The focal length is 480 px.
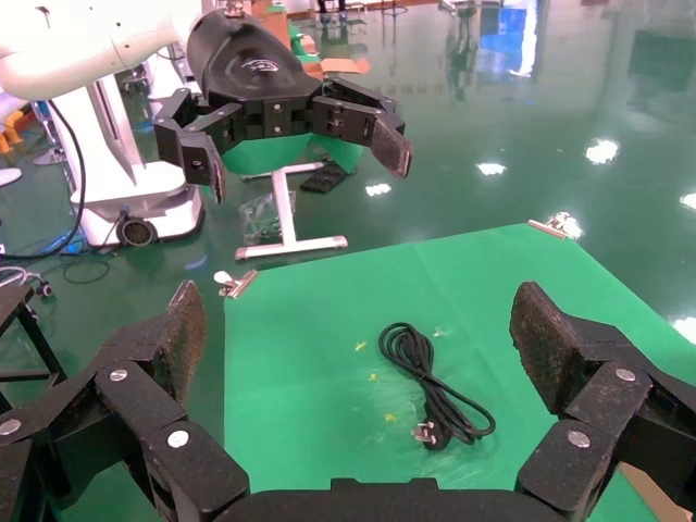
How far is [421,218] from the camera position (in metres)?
2.25

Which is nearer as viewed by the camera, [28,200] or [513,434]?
[513,434]

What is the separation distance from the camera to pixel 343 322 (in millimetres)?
690

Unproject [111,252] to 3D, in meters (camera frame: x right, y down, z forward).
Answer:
(-1.203, -0.041, 2.346)

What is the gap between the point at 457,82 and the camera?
138.20 inches

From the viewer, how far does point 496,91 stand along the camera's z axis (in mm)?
3377

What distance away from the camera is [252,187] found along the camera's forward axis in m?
2.97

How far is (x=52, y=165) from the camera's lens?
11.374 ft

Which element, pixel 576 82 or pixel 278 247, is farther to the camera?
pixel 576 82

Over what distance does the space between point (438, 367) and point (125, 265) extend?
6.669ft

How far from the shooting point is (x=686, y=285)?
1751mm

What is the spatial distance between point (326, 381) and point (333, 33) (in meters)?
4.55

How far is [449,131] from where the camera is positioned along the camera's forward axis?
2911 mm

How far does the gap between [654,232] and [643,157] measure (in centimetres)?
72.6

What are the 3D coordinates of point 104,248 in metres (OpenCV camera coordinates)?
(-1.249, -0.064, 2.367)

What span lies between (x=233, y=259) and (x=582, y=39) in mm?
3534

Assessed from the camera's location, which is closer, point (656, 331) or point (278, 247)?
point (656, 331)

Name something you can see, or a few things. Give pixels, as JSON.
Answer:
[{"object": "data cable", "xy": [432, 385]}]
